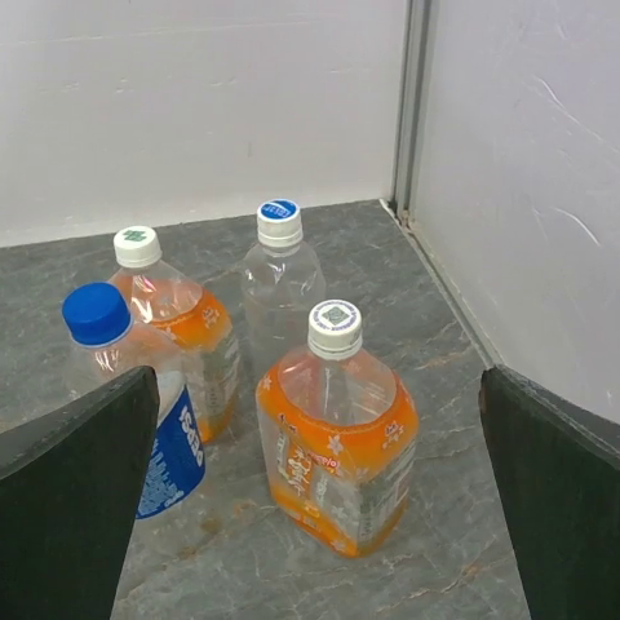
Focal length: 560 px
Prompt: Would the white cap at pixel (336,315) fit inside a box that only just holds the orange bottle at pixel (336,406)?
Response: yes

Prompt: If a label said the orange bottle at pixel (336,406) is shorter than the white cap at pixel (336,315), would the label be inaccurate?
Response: yes

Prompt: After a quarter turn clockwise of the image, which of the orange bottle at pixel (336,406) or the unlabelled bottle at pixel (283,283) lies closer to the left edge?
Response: the orange bottle

